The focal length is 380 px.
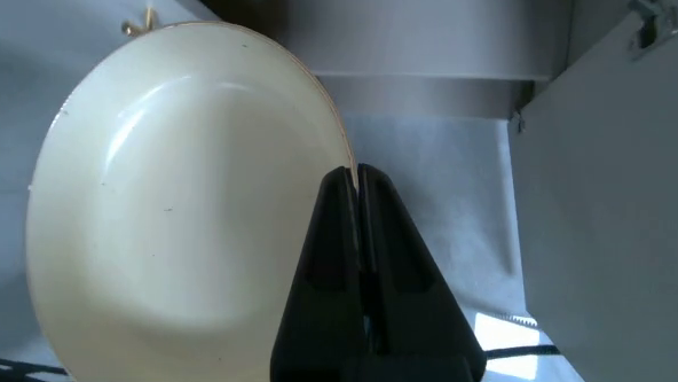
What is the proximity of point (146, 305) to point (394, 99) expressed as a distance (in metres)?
0.68

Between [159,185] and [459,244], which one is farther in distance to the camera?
[459,244]

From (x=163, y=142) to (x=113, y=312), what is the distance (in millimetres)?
88

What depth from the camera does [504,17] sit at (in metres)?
0.49

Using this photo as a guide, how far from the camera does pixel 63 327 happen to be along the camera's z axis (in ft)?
0.54

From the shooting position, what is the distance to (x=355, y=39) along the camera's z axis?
1.731 ft

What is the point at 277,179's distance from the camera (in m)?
0.18

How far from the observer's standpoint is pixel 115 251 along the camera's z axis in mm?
189

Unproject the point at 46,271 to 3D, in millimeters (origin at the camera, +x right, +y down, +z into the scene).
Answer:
(-139, 38, 173)

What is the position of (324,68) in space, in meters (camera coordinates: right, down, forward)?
(-0.021, -0.178, 0.539)

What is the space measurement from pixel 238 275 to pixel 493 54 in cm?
45.5

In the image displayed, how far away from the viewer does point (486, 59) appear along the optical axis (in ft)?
1.61

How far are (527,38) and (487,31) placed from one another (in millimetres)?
51

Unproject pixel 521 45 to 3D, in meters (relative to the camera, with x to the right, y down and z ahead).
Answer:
(0.236, -0.189, 0.487)

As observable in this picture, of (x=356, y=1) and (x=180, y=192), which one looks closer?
(x=180, y=192)

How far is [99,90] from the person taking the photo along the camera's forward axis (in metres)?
0.18

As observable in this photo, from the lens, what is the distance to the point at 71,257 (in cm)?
18.1

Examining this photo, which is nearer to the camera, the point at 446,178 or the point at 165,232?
the point at 165,232

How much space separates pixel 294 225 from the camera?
0.566 feet

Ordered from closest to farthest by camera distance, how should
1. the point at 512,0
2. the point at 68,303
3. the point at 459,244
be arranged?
the point at 68,303, the point at 512,0, the point at 459,244

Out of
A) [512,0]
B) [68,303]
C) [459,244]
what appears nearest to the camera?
[68,303]

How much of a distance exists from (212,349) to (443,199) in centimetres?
84.6

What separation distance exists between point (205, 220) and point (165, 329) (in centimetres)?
5.5
